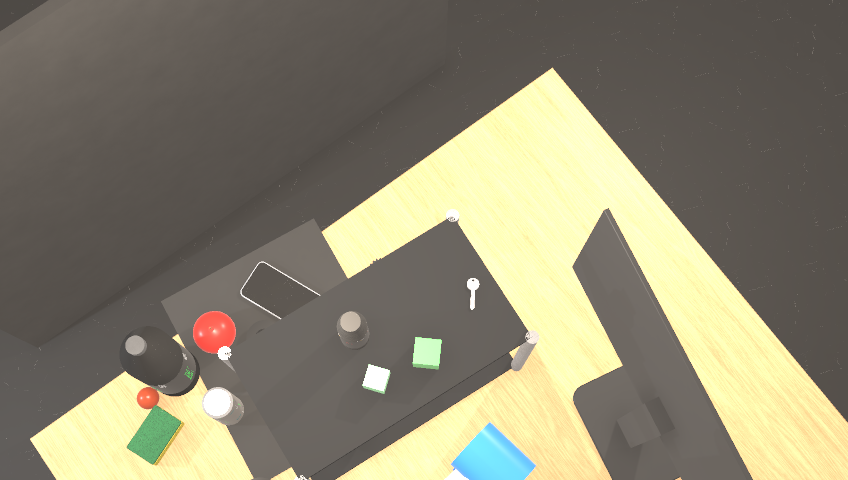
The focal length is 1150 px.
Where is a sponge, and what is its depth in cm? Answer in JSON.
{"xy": [155, 435], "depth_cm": 204.3}
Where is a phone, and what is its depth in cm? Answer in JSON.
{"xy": [275, 291], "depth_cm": 213.1}
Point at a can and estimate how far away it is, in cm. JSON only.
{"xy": [222, 406], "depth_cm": 195.3}
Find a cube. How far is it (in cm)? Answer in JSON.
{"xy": [376, 379], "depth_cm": 175.5}
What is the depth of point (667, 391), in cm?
175.7
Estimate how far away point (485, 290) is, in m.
1.824
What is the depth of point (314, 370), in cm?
179.1
